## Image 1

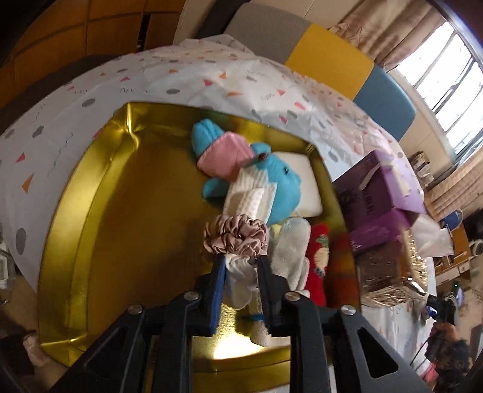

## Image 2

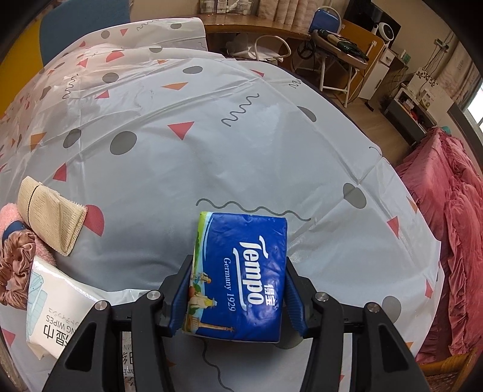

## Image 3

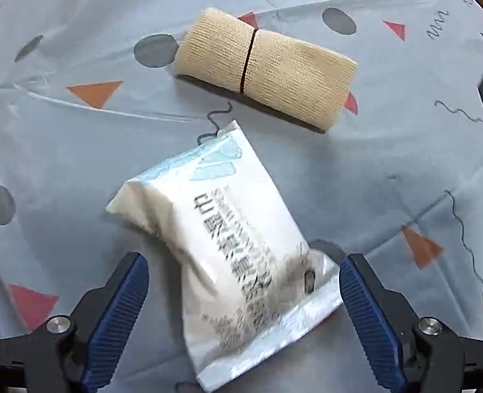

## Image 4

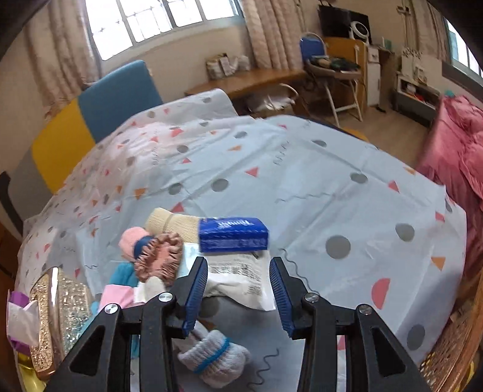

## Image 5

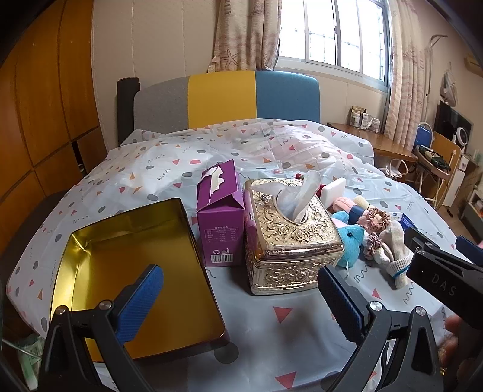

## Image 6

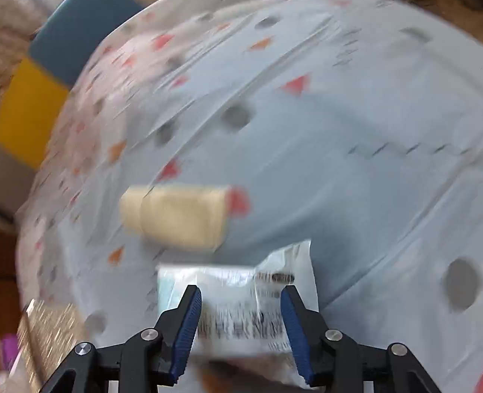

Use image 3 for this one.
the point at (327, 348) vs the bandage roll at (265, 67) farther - the bandage roll at (265, 67)
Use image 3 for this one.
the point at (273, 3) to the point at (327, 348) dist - 0.252 meters
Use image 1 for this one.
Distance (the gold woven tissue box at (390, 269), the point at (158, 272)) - 0.259 meters
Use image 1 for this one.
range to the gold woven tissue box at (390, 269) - 0.165 meters
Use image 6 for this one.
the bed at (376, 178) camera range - 0.130 meters
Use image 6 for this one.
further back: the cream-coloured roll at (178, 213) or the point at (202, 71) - the point at (202, 71)
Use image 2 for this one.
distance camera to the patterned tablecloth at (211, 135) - 0.168 meters
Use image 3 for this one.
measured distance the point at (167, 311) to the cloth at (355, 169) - 0.138 meters
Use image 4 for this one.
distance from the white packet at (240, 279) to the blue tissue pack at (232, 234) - 0.046 meters
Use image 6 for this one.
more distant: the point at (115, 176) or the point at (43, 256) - the point at (43, 256)
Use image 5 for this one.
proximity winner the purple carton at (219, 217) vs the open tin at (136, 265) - the purple carton
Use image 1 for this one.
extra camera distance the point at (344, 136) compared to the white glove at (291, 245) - 0.378 meters
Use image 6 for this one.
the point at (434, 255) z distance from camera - 0.096 meters
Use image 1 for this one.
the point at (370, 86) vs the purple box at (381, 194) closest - the purple box at (381, 194)
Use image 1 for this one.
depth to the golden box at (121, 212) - 0.163 meters
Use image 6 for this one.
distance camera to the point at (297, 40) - 0.207 meters
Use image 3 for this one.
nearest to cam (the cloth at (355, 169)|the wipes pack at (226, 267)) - the wipes pack
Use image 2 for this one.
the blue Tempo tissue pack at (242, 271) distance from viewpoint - 0.093 meters
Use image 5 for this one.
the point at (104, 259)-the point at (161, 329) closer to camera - the point at (161, 329)
